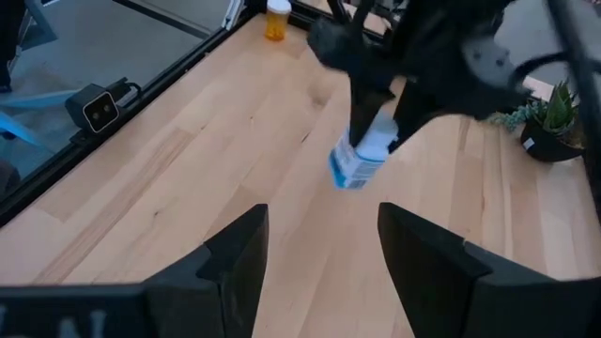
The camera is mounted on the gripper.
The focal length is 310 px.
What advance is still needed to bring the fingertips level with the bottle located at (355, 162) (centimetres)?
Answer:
18.9 centimetres
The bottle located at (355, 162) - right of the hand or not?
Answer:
yes
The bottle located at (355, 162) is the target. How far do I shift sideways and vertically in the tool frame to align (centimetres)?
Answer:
4.5 centimetres right / 4.7 centimetres down
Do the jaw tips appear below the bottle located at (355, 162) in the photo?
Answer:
yes
